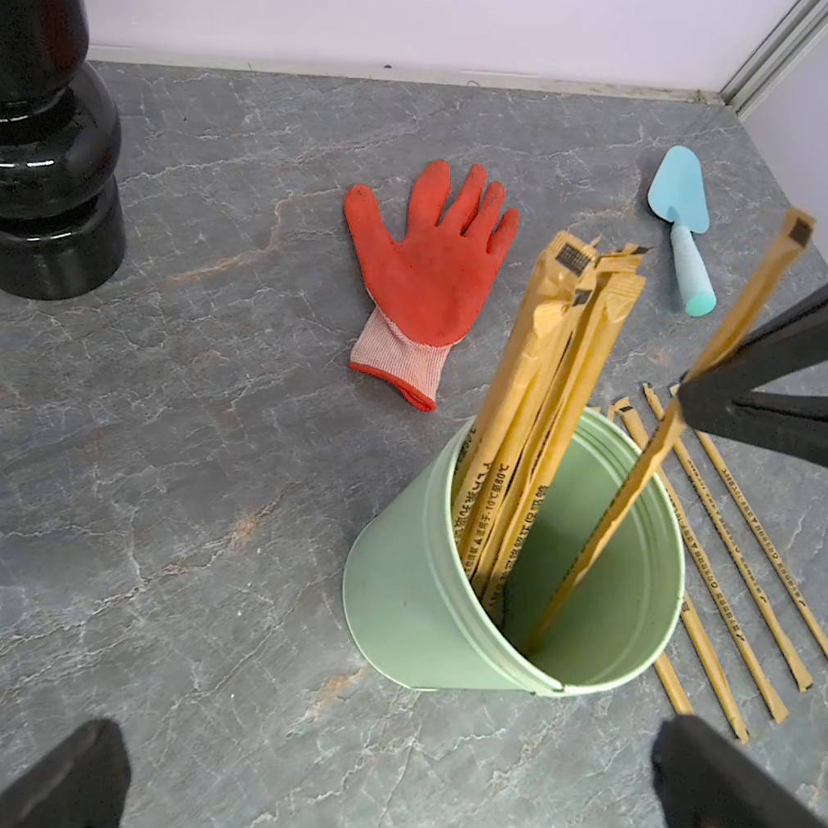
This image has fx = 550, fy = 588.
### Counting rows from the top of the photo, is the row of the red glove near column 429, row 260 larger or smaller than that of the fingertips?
smaller

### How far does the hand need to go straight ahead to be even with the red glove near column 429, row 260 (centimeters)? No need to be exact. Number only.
38

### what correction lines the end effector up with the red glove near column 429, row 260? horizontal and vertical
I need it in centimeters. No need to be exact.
right by 4, up by 1

